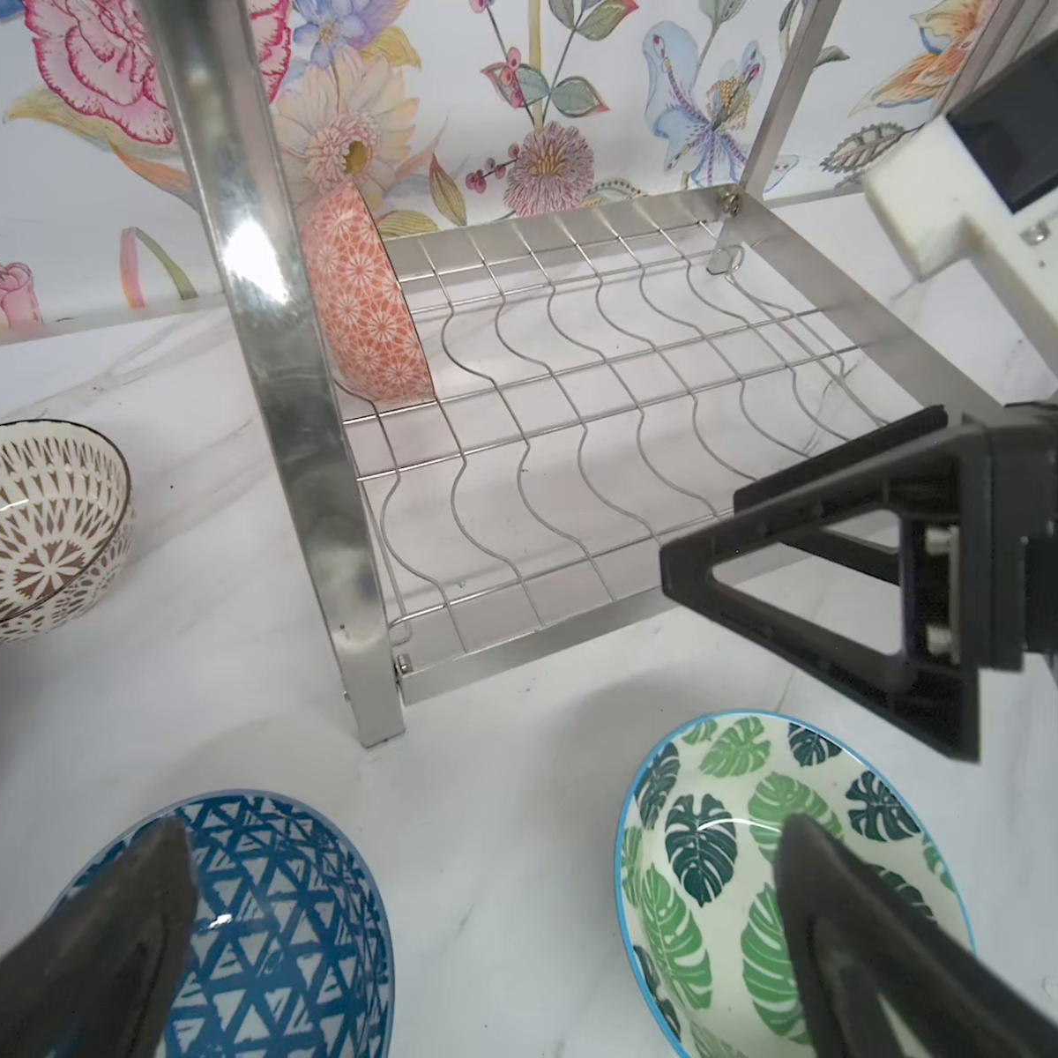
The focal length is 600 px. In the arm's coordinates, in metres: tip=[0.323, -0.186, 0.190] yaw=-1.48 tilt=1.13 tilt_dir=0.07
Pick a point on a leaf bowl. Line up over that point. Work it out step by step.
Leaf bowl: pixel (703, 871)
Where the gripper would land: (456, 953)
Error right in the picture ≈ 0.103 m
Error up in the picture ≈ 0.026 m
Picture right, in the arm's axes = (cos(yaw), sin(yaw)) = (cos(-1.48), sin(-1.48)) = (0.091, -0.996)
Picture up, in the arm's axes = (-sin(yaw), cos(yaw)) = (0.996, 0.091)
Move = error right * picture right + error up * picture up = 0.103 * (0.091, -0.996) + 0.026 * (0.996, 0.091) = (0.035, -0.100) m
New position = tip + move = (0.323, -0.186) + (0.035, -0.100) = (0.358, -0.286) m
Distance to move = sqrt(0.035^2 + (-0.100)^2) = 0.106 m
Already lined up (within 0.02 m)? 0.106 >= 0.02, so no
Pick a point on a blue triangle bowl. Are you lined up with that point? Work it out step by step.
Blue triangle bowl: pixel (279, 924)
Where the gripper would land: (456, 953)
Error right in the picture ≈ -0.070 m
Error up in the picture ≈ 0.008 m
Picture right, in the arm's axes = (cos(yaw), sin(yaw)) = (cos(-1.48), sin(-1.48)) = (0.091, -0.996)
Picture up, in the arm's axes = (-sin(yaw), cos(yaw)) = (0.996, 0.091)
Move = error right * picture right + error up * picture up = -0.070 * (0.091, -0.996) + 0.008 * (0.996, 0.091) = (0.002, 0.070) m
New position = tip + move = (0.323, -0.186) + (0.002, 0.070) = (0.325, -0.116) m
Distance to move = sqrt(0.002^2 + 0.070^2) = 0.070 m
Lined up (within 0.02 m)? 0.070 >= 0.02, so no
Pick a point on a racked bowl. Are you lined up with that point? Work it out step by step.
Racked bowl: pixel (368, 302)
Where the gripper would land: (456, 953)
Error right in the picture ≈ -0.051 m
Error up in the picture ≈ 0.234 m
Picture right, in the arm's axes = (cos(yaw), sin(yaw)) = (cos(-1.48), sin(-1.48)) = (0.091, -0.996)
Picture up, in the arm's axes = (-sin(yaw), cos(yaw)) = (0.996, 0.091)
Move = error right * picture right + error up * picture up = -0.051 * (0.091, -0.996) + 0.234 * (0.996, 0.091) = (0.228, 0.072) m
New position = tip + move = (0.323, -0.186) + (0.228, 0.072) = (0.551, -0.114) m
Distance to move = sqrt(0.228^2 + 0.072^2) = 0.239 m
Lined up (within 0.02 m)? 0.239 >= 0.02, so no
